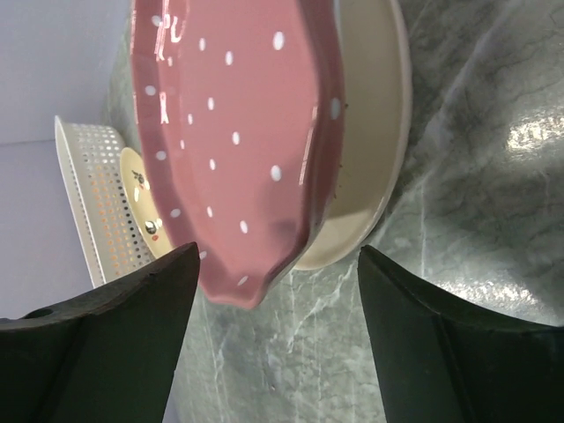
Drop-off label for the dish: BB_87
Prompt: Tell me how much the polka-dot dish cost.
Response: I can't tell its price from the photo.

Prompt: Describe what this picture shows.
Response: Two dark gripper fingers point toward a pink dish with white polka dots that overlaps a cream dish on a grey marbled surface, with a white perforated basket off to the left.

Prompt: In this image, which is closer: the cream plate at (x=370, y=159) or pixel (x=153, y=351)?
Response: Pixel (x=153, y=351), it seems.

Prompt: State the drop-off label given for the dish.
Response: BB_87

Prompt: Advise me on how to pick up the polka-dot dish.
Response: Grip it gently by the rim and keep it steady as you lift, since it may be breakable.

